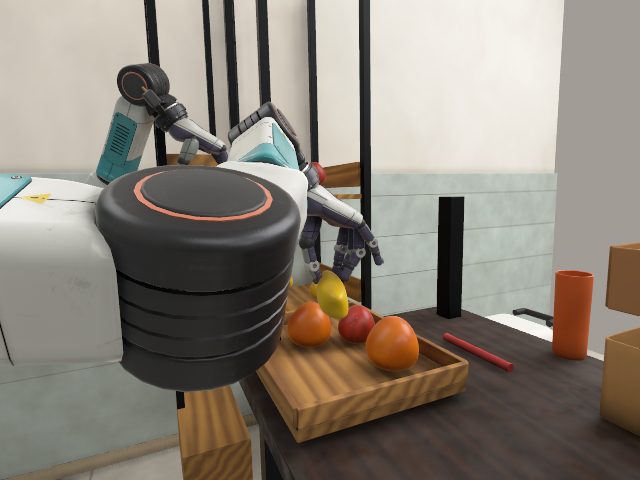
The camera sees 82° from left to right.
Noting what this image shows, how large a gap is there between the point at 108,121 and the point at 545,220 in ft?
8.625

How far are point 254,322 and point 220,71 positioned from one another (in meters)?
1.670

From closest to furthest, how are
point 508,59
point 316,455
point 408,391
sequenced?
point 316,455
point 408,391
point 508,59

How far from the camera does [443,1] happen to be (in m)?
2.034

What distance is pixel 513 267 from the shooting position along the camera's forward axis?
245.7cm

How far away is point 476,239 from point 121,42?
2.085m

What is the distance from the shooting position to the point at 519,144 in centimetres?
238.9

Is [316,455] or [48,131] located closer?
[316,455]

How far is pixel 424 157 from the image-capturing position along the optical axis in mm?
2096

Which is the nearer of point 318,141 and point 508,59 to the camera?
point 318,141

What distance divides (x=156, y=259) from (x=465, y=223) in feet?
7.553

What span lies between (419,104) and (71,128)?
1.654m

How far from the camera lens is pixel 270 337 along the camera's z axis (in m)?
0.199

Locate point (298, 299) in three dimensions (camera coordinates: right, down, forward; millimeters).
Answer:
(-91, 253, 1574)

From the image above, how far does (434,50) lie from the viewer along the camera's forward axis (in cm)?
204.5

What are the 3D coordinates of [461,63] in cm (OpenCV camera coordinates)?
(81.3, -101.4, 213.0)

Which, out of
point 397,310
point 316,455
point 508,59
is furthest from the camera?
point 508,59

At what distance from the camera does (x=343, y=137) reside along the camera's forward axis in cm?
187.8

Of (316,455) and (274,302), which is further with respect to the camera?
(316,455)

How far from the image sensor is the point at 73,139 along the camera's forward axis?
141.9 centimetres

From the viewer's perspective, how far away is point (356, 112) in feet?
6.210

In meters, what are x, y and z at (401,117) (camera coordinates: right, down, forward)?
(0.441, -0.663, 2.005)

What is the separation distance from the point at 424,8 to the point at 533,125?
106.2 cm
